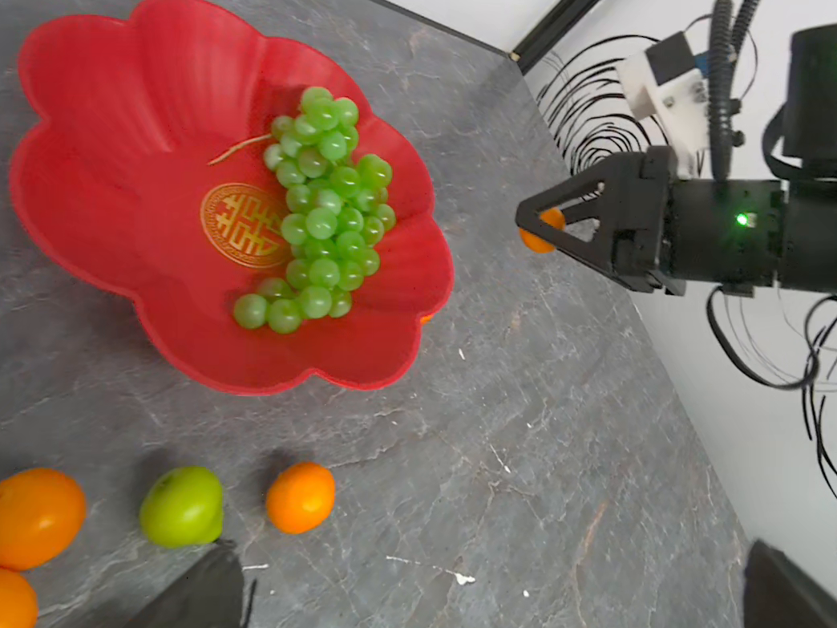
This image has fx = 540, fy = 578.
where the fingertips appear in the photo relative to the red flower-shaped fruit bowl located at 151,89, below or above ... below
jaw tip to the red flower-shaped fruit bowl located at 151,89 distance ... 13.5 in
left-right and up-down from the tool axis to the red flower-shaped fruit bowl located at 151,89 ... left: 8.0 in; up: 1.2 in
